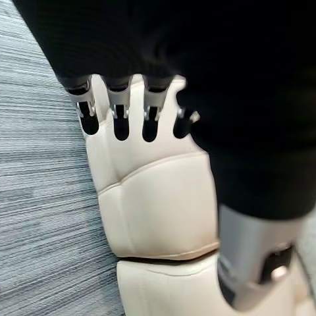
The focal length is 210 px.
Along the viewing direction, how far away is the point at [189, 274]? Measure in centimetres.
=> 39.5 centimetres
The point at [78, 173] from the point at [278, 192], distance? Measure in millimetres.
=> 687 millimetres
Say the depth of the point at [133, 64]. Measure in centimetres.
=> 8.1 centimetres
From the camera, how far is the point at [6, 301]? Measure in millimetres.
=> 474 millimetres
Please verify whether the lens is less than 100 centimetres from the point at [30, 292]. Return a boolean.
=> true
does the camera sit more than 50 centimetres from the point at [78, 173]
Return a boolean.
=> true
